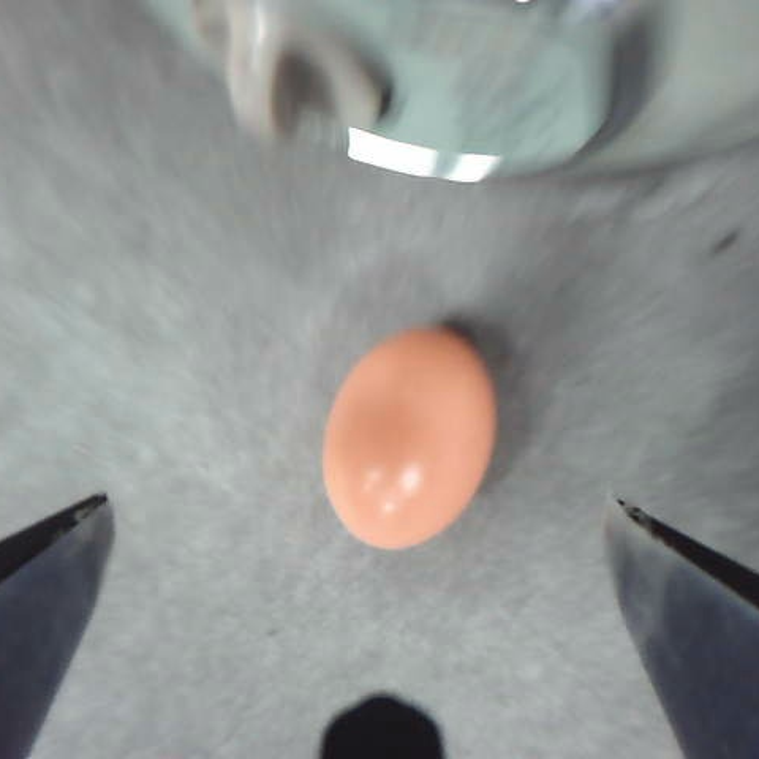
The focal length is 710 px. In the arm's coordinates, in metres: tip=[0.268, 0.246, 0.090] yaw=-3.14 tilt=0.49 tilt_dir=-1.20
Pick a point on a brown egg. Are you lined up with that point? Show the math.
Brown egg: at (411, 426)
Where the gripper would land: (403, 496)
Offset right in the picture ≈ 0.002 m
Offset up in the picture ≈ 0.018 m
Picture right, in the arm's axes = (cos(yaw), sin(yaw)) = (cos(-3.14), sin(-3.14)) = (-1.000, -0.002)
Picture up, in the arm's axes = (-sin(yaw), cos(yaw)) = (0.002, -1.000)
Move = offset right * picture right + offset up * picture up = 0.002 * (-1.000, -0.002) + 0.018 * (0.002, -1.000) = (-0.002, -0.018) m
New position = tip + move = (0.268, 0.246) + (-0.002, -0.018) = (0.266, 0.228) m
Distance to move = sqrt((-0.002)^2 + (-0.018)^2) = 0.018 m
Lined up (within 0.02 m)? 0.018 < 0.02, so yes
